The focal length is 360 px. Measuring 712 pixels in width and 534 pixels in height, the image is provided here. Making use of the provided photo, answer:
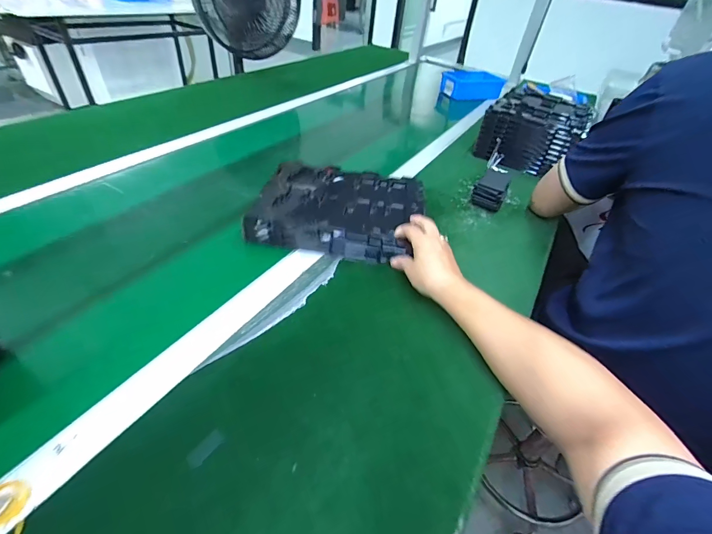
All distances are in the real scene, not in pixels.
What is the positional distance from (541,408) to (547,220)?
1.418 ft

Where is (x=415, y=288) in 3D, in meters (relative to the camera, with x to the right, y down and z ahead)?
(0.081, 0.030, 0.486)

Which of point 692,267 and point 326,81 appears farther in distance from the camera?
point 326,81

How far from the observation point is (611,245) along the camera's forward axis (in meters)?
0.521

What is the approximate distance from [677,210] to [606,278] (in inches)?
5.04

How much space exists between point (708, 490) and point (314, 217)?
49.9cm

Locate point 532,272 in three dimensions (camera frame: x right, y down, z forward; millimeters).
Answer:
(276, 8, 557)

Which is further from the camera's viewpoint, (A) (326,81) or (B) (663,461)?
(A) (326,81)

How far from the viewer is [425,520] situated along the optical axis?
30.0 cm

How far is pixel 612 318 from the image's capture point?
1.712 feet

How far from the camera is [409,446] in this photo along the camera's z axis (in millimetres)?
340

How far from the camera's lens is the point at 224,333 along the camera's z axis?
432 mm

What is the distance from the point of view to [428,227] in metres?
0.505

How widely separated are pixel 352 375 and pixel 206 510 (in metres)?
0.177

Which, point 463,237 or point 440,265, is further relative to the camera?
point 463,237

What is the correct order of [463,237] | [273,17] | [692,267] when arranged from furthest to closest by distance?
[273,17] > [463,237] > [692,267]

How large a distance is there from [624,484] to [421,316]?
0.806 ft

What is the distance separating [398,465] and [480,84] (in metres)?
1.410

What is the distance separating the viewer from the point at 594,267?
1.742ft

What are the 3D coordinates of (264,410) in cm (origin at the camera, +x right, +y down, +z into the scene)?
(-9.2, 14.4, 35.8)

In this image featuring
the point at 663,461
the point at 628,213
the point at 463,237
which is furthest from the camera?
the point at 463,237

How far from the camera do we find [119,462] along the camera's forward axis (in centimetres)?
31.2

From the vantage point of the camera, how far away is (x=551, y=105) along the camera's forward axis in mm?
928
